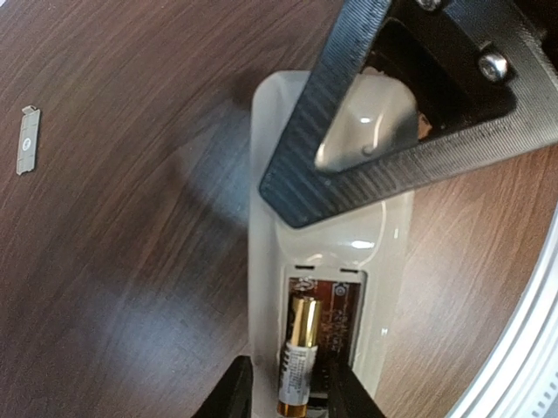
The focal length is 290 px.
The in-plane displacement between the gripper axis and the gold-and-whitish battery at pixel column 301, row 347 amounts to 0.003m right and 0.017m up.
